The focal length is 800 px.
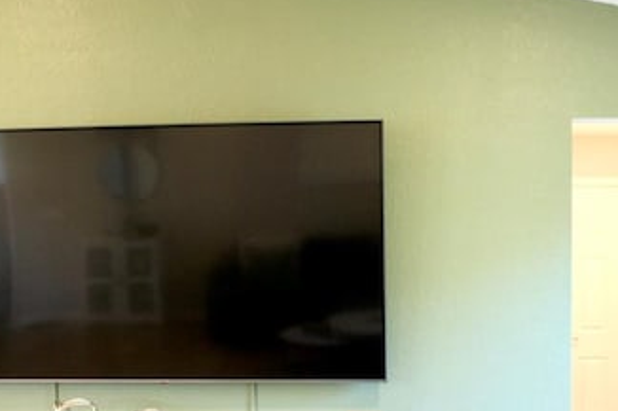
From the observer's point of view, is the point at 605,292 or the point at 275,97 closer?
the point at 275,97

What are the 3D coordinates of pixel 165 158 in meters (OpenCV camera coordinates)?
(-0.57, -0.19, 3.35)

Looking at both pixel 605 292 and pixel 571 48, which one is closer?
pixel 571 48

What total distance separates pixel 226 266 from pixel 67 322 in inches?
28.2

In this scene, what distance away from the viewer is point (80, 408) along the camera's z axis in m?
3.55

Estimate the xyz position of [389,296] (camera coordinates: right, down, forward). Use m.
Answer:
(0.34, 0.38, 3.33)

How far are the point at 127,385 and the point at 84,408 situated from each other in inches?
8.6

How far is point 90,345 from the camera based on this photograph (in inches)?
134

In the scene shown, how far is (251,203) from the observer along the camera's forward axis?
10.7ft

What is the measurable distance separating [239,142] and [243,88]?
0.32 meters

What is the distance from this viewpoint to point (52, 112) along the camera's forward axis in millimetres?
3659

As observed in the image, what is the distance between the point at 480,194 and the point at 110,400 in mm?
1817

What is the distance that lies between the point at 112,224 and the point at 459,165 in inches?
56.9

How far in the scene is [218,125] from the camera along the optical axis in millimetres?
3306

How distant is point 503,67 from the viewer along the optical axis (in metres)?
3.32

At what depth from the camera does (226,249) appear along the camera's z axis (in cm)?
328

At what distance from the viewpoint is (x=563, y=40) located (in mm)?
3290

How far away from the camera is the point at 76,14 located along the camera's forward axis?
3.65 metres

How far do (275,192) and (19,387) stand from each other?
1.44 m

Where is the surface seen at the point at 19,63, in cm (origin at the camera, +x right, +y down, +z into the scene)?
(-123, -60, 370)
